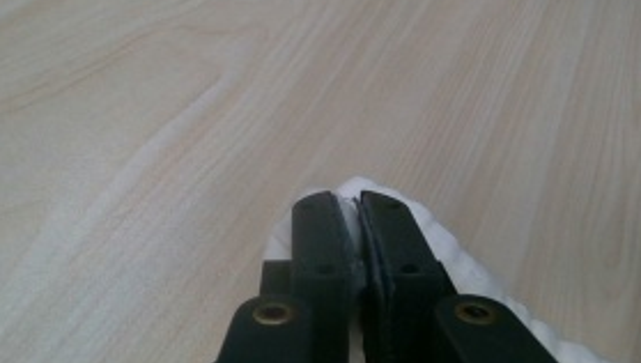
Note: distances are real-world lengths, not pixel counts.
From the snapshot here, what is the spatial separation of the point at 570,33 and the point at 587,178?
0.10m

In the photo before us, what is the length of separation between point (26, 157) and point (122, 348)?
58mm

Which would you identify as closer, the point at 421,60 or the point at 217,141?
the point at 217,141

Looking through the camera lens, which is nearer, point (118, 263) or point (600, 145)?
point (118, 263)

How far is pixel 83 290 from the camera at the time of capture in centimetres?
11.8

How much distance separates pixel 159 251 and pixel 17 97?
60 millimetres

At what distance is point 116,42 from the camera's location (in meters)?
0.16

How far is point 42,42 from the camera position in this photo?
0.15 m

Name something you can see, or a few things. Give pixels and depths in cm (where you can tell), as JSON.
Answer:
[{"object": "cloth", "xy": [502, 295]}, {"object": "bare desk", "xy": [97, 99], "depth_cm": 14.7}]

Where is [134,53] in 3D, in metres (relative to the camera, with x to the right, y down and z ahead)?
(-0.060, -0.041, 0.160)

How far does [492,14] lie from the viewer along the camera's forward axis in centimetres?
25.8

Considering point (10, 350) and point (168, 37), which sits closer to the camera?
point (10, 350)

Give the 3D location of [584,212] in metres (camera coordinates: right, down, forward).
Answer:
(0.107, 0.013, 0.207)

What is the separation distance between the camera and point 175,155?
147mm

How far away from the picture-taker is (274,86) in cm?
17.7

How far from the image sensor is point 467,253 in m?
0.17

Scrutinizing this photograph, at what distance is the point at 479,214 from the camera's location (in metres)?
0.18

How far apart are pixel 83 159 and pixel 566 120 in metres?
0.21
